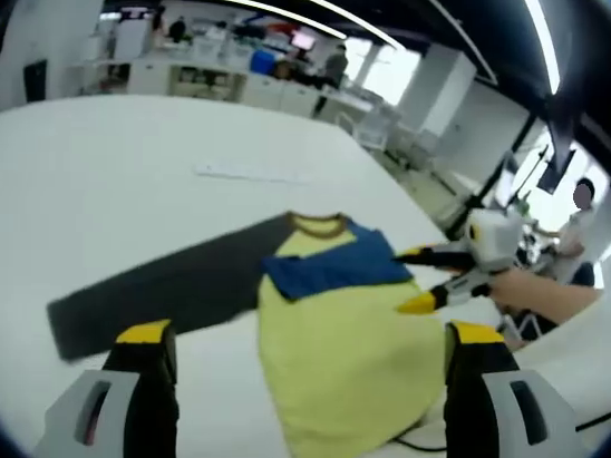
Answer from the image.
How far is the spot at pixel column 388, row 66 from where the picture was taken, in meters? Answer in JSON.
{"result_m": 4.943}
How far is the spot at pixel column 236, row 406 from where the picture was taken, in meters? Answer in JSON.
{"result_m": 0.199}
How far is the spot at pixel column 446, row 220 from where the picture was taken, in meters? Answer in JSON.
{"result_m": 2.981}
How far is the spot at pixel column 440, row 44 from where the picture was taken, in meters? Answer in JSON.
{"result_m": 3.048}
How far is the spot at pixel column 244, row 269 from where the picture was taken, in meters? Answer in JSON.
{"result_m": 0.346}
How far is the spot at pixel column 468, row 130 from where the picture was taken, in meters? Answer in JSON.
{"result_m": 3.740}
